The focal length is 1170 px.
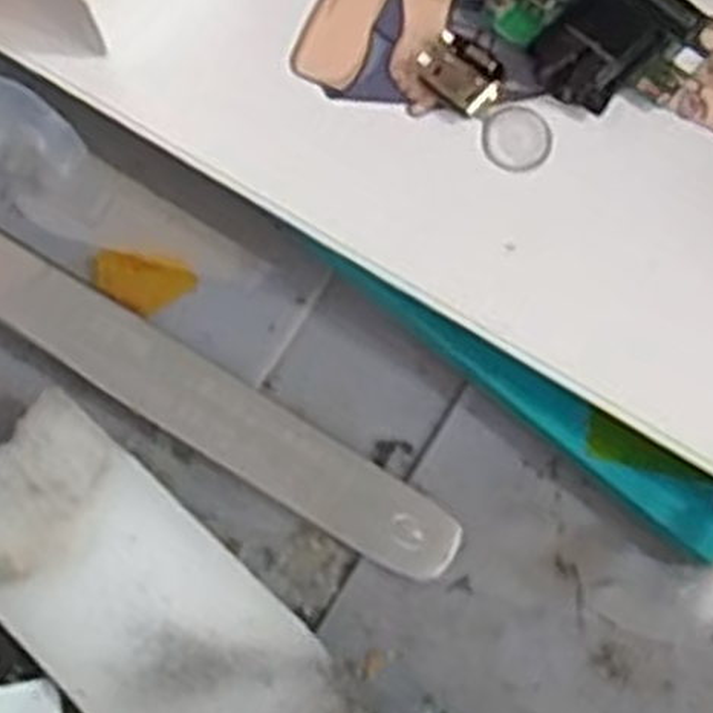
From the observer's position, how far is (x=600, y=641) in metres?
0.129

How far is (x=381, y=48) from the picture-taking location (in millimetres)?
131

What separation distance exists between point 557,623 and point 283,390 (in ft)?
0.129

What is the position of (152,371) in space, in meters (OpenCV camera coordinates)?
(-0.024, 0.002, 0.137)

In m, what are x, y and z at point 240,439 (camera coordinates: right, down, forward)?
(-0.013, 0.009, 0.136)

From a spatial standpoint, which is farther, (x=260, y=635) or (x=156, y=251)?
(x=156, y=251)

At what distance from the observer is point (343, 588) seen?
132 mm

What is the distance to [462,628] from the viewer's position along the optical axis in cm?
13.0

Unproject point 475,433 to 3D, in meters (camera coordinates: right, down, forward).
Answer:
(0.013, 0.009, 0.134)

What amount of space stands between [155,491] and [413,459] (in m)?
0.029

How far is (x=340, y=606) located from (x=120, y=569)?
25 millimetres

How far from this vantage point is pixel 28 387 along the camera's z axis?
0.139 meters

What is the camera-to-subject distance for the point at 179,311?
138 millimetres

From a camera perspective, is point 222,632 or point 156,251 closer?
point 222,632

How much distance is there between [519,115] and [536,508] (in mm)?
44

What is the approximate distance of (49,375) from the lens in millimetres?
139

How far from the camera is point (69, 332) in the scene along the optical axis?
13.9cm

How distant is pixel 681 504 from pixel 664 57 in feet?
0.160

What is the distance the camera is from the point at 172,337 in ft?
0.452

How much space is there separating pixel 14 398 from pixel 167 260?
0.024 m
